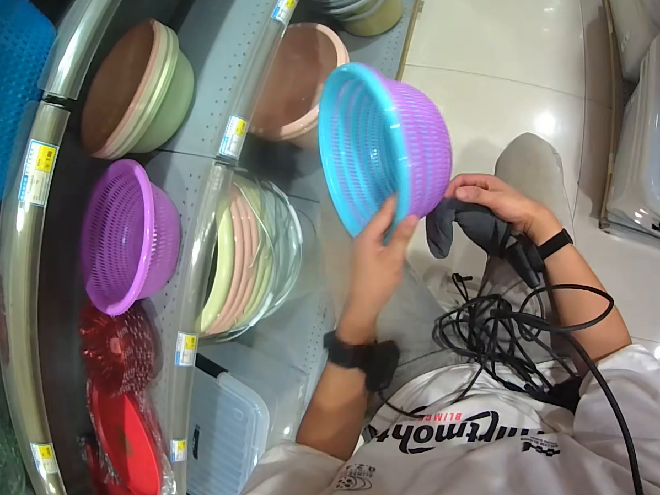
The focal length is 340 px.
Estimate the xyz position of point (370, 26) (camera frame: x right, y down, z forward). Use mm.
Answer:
(135, -768, 993)

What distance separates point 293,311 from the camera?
3.932ft

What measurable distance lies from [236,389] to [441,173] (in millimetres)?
739

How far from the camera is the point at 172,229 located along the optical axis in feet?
1.756

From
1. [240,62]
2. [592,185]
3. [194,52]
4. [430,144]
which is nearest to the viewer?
[430,144]

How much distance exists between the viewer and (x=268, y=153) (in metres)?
1.225

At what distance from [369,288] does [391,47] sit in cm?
102.1

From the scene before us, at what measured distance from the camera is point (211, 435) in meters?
0.850

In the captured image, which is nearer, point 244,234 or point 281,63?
point 244,234

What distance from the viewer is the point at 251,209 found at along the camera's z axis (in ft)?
2.141

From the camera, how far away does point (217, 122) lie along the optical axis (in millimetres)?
555

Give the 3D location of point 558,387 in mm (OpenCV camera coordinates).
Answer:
(327, 213, 380)

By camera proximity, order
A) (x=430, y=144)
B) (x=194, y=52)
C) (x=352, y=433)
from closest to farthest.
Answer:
(x=430, y=144), (x=352, y=433), (x=194, y=52)

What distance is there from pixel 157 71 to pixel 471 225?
551 mm

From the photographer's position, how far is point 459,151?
3.533 ft

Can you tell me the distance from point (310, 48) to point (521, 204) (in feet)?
2.772

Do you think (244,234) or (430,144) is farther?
(244,234)

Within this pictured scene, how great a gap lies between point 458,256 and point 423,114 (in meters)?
0.794

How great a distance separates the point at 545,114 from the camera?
0.947 metres

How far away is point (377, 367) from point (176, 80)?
21.84 inches

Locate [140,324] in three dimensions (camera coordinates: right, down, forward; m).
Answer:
(-0.346, 0.146, 0.543)

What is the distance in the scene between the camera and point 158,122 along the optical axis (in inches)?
20.30
